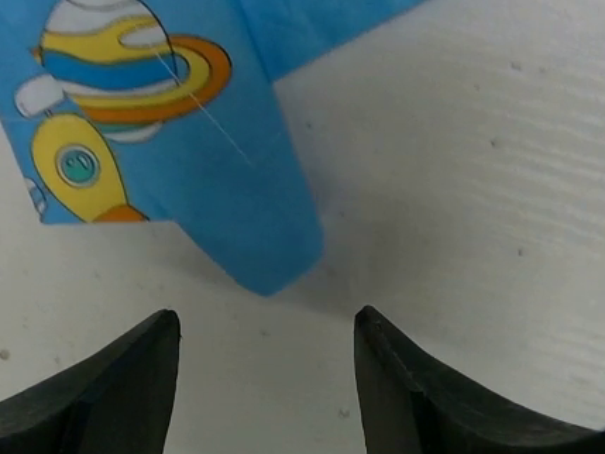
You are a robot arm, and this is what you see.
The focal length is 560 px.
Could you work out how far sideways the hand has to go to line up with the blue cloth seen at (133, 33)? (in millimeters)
31 millimeters left

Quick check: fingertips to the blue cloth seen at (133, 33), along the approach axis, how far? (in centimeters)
4 centimeters

